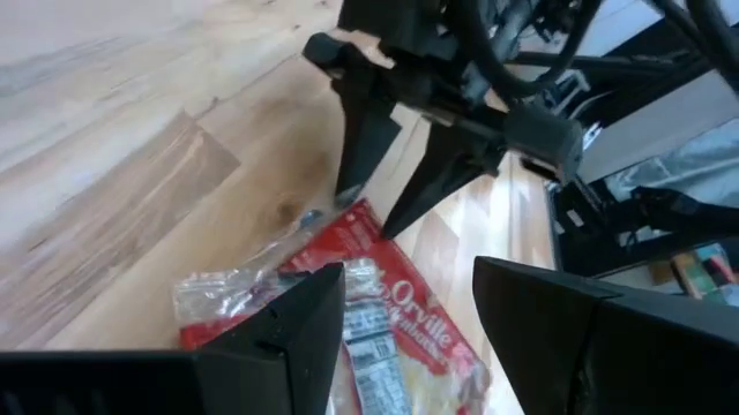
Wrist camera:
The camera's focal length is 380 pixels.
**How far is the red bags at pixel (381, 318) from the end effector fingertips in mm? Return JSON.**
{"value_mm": 114}

